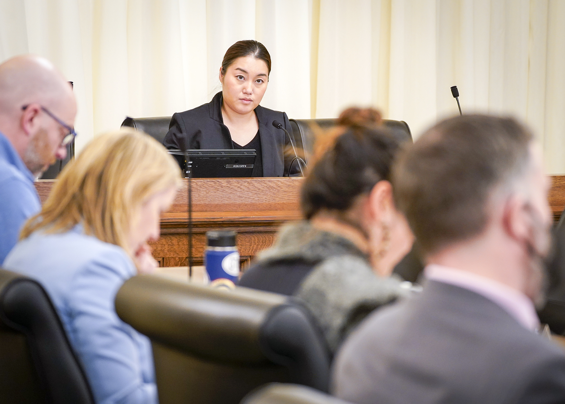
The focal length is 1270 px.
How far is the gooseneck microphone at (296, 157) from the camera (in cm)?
755.3
